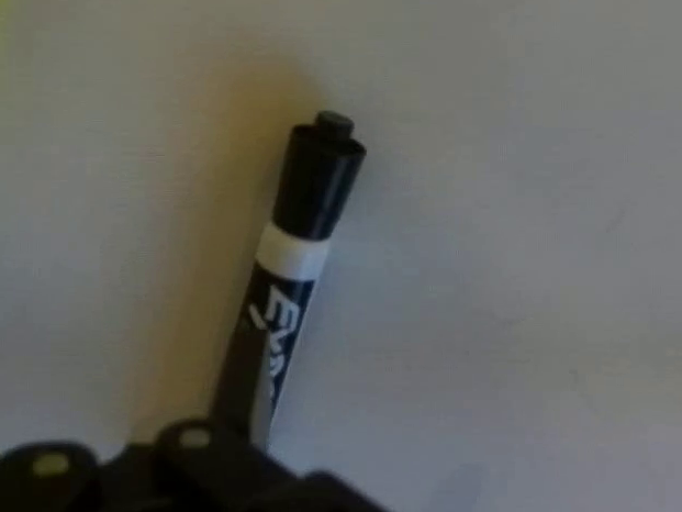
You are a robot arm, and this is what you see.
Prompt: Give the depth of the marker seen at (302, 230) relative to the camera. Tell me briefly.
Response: 19.4 cm.

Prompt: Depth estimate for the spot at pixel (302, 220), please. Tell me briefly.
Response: 19.3 cm or so.

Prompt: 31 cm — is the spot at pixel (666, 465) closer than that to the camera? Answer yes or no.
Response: yes

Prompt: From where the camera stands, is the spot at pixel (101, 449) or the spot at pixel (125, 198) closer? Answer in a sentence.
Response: The closer one is the spot at pixel (125, 198).

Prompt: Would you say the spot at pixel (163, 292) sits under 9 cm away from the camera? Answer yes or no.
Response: no

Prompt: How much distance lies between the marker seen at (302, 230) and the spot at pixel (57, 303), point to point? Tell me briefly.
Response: Around 7.8 cm.

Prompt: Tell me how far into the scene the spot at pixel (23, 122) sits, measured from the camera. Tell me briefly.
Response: Close to 20.1 cm.

